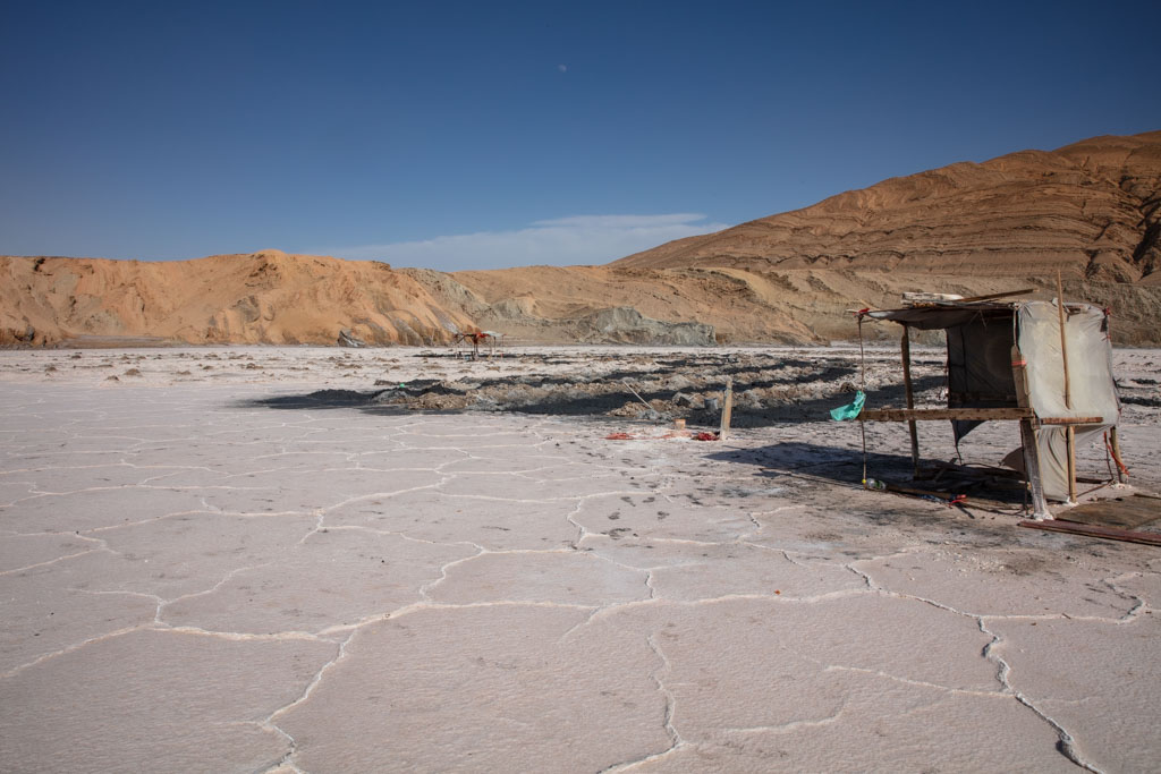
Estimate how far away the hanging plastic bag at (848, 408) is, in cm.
529.3
